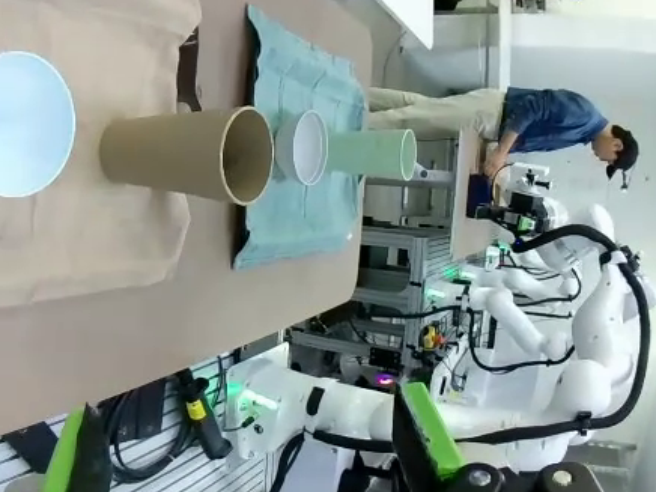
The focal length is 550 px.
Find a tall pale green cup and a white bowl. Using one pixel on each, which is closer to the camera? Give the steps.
Tall pale green cup: pixel (384, 152), depth ~ 87.8 cm
White bowl: pixel (12, 112), depth ~ 39.9 cm
Compare the depths: 39.9 < 87.8
Closer: white bowl
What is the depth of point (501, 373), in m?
2.435
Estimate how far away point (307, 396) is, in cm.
102.0
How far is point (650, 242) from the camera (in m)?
4.385
